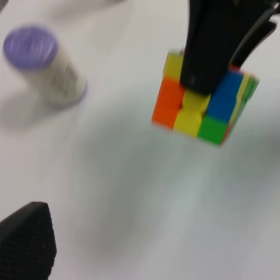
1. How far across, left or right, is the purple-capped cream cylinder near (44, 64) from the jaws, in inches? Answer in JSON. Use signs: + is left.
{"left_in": 6.4}
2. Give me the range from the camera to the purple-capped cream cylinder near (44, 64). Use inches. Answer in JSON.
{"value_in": 16.0}
